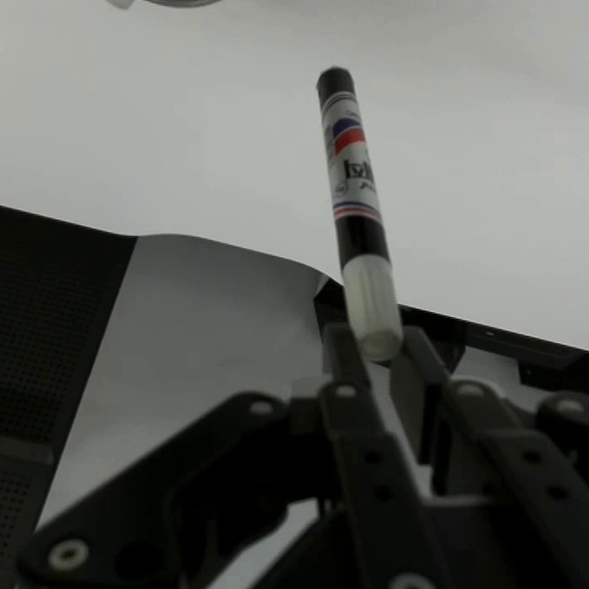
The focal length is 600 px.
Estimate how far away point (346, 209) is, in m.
0.188
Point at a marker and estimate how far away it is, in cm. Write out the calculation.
Position in the image: (356, 180)
Endpoints: (334, 219), (380, 212)
Apparent span = sqrt((380 - 334)^2 + (219 - 212)^2) = 47 px
Real span: about 1.4 cm
Depth = focal length * real span / apparent span = 600 * 1.4 / 47 = 17.9 cm
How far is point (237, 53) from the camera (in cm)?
41.9
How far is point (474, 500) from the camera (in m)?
0.100
